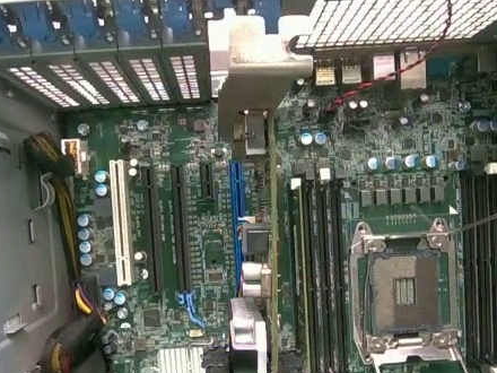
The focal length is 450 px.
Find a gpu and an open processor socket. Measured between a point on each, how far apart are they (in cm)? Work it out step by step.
Gpu: pixel (247, 344), depth ≈ 13.8 cm
Open processor socket: pixel (406, 287), depth ≈ 31.8 cm
Difference in the image plane ≈ 12.3 cm
Depth difference = 31.8 − 13.8 = 18.0 cm
Distance = √(difference in the image plane² + depth difference²) = √(12.3² + 18.0²) = 21.8 cm
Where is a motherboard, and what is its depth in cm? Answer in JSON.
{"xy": [159, 248], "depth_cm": 31.3}
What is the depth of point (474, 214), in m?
0.315
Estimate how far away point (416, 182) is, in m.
0.314
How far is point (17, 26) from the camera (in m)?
0.198
